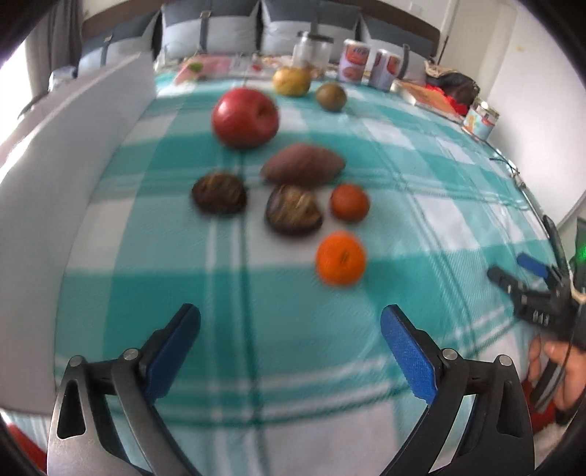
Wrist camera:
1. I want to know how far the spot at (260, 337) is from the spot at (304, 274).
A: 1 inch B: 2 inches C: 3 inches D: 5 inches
B
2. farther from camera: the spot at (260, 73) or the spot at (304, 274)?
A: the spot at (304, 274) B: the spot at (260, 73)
B
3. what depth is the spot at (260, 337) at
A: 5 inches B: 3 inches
A
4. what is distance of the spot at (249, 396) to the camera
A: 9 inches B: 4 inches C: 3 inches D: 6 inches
B
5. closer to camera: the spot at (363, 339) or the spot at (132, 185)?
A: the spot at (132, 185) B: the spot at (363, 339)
B
